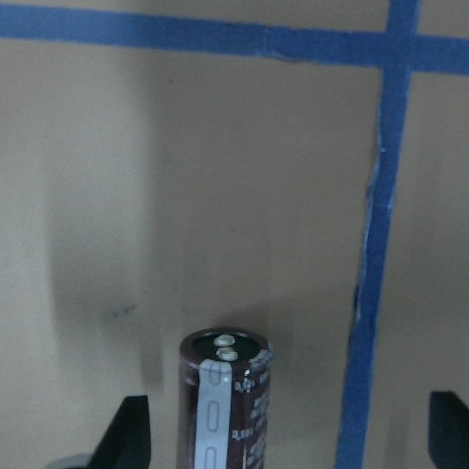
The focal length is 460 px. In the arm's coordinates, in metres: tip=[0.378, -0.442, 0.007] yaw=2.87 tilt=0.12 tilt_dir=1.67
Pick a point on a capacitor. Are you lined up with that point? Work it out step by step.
Capacitor: pixel (225, 410)
Where the gripper would land: (282, 389)
Error right in the image ≈ -0.021 m
Error up in the image ≈ 0.012 m (as if seen from straight overhead; perspective puts the point's pixel below the landing spot)
Image right, in the arm's axes = (cos(yaw), sin(yaw)) = (cos(2.87), sin(2.87)) = (-0.963, 0.268)
Image up, in the arm's axes = (-sin(yaw), cos(yaw)) = (-0.268, -0.963)
Move = error right × image right + error up × image up = -0.021 × (-0.963, 0.268) + 0.012 × (-0.268, -0.963) = (0.017, -0.017) m
New position = tip + move = (0.378, -0.442) + (0.017, -0.017) = (0.395, -0.459) m
Length of the move = √(0.017² + (-0.017)²) = 0.024 m
Lined up (within 0.02 m)? 0.024 ≥ 0.02, so no
